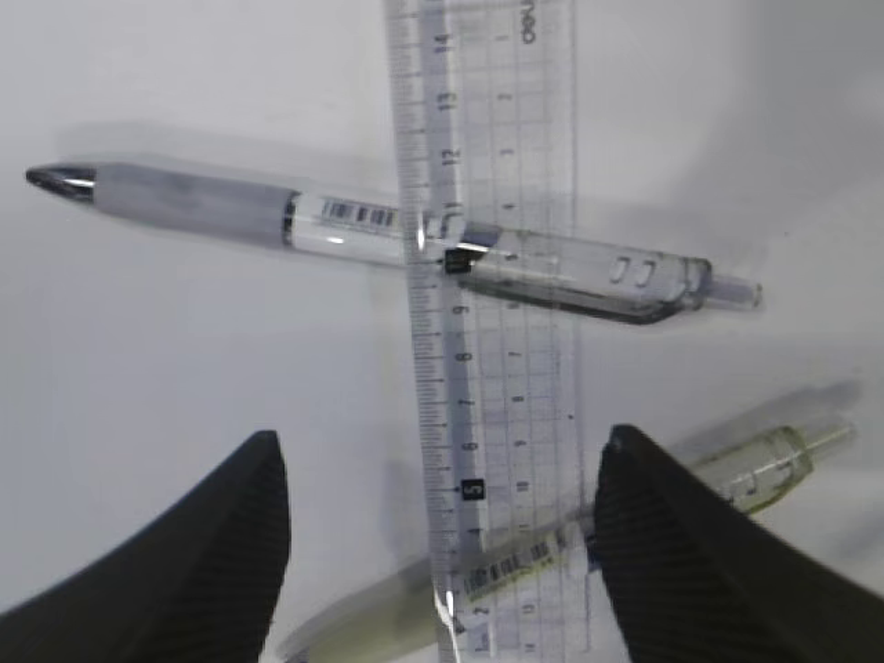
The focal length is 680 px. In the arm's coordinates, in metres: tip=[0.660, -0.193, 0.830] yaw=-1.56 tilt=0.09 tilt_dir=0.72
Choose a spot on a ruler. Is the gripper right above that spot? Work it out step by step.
Ruler: pixel (479, 68)
Spot straight below the gripper: (443, 371)
Error right in the image ≈ 0.006 m
Error up in the image ≈ 0.063 m
Image right, in the arm's axes = (cos(yaw), sin(yaw)) = (cos(-1.56), sin(-1.56)) = (0.011, -1.000)
Image up, in the arm's axes = (-sin(yaw), cos(yaw)) = (1.000, 0.011)
Move = error right · image right + error up · image up = 0.006 · (0.011, -1.000) + 0.063 · (1.000, 0.011) = (0.063, -0.005) m
New position = tip + move = (0.660, -0.193) + (0.063, -0.005) = (0.723, -0.198) m
Length of the move = √(0.063² + (-0.005)²) = 0.063 m
Lined up (within 0.02 m)? 0.063 ≥ 0.02, so no
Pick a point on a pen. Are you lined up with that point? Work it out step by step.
Pen: pixel (597, 279)
Spot straight below the gripper: (443, 371)
Error right in the image ≈ 0.030 m
Error up in the image ≈ 0.024 m
Image right, in the arm's axes = (cos(yaw), sin(yaw)) = (cos(-1.56), sin(-1.56)) = (0.011, -1.000)
Image up, in the arm's axes = (-sin(yaw), cos(yaw)) = (1.000, 0.011)
Move = error right · image right + error up · image up = 0.030 · (0.011, -1.000) + 0.024 · (1.000, 0.011) = (0.024, -0.030) m
New position = tip + move = (0.660, -0.193) + (0.024, -0.030) = (0.684, -0.223) m
Length of the move = √(0.024² + (-0.030)²) = 0.038 m
Lined up (within 0.02 m)? 0.038 ≥ 0.02, so no
